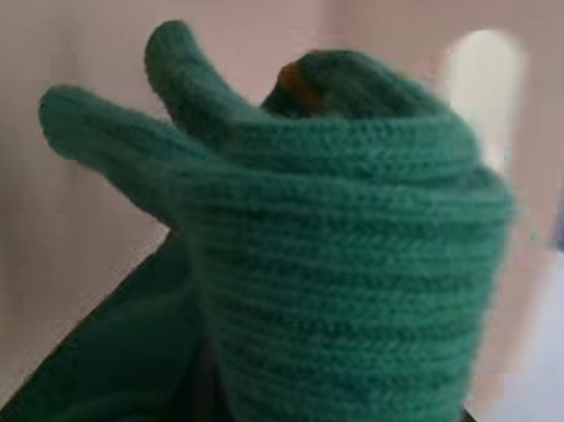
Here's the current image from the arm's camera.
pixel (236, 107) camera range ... 2.6in
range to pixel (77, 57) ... 6.1in
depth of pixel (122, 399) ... 3.6in
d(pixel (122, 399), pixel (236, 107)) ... 2.0in
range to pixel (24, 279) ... 6.2in
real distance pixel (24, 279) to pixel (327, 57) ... 4.2in
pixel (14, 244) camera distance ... 6.0in
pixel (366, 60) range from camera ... 3.2in
